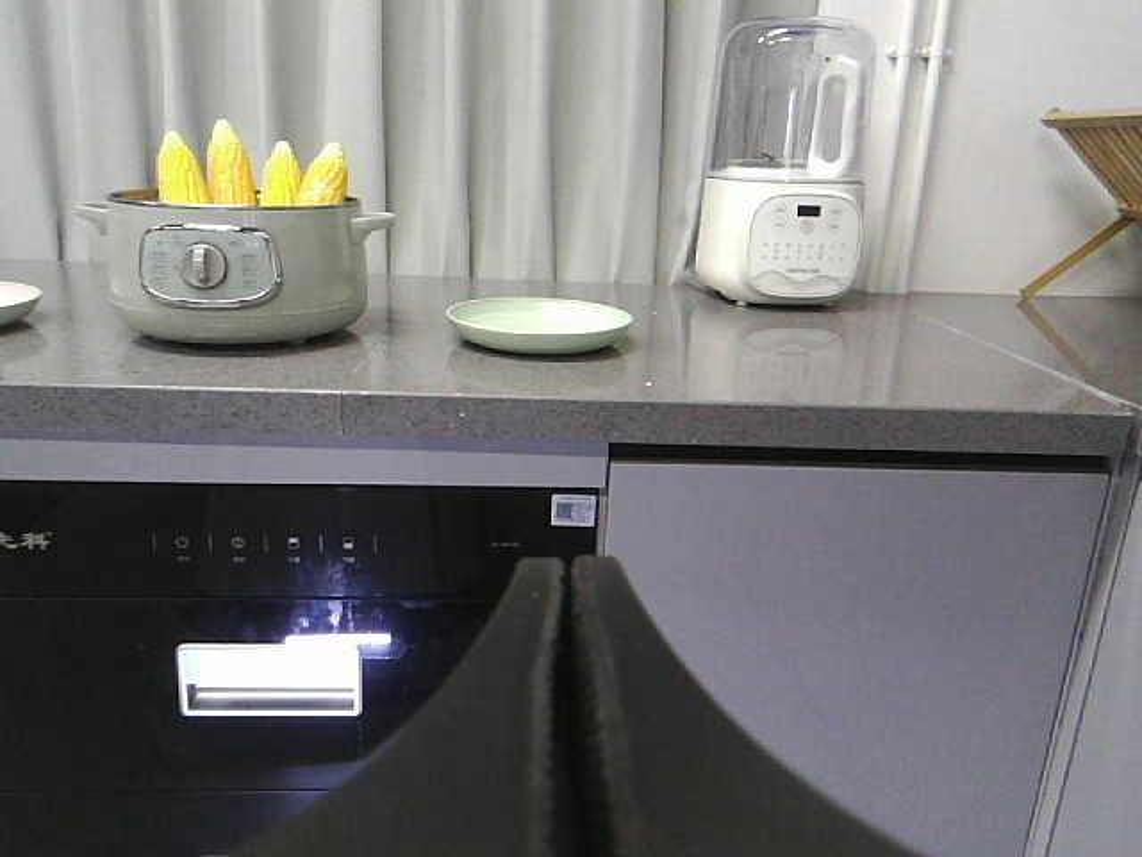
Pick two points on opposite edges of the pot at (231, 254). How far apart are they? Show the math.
Actual span ≈ 12.4 cm
Edges: (228, 342), (234, 206)
Apparent span = √((234 − 228)² + (342 − 206)²) = 136 px
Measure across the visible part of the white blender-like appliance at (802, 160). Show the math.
Actual span ≈ 22.1 cm
Edges: (710, 156), (861, 164)
Apparent span = √((861 − 710)² + (164 − 156)²) = 151 px
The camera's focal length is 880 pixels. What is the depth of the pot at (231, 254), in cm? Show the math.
Depth = focal length × actual span ÷ apparent span = 880 × 12.4 ÷ 136 = 80.2 cm
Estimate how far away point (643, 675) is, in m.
0.086
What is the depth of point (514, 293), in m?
1.240
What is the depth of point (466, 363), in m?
0.841
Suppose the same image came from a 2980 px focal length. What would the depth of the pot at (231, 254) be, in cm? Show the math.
Depth = focal length × actual span ÷ apparent span = 2980 × 12.4 ÷ 136 = 271.7 cm
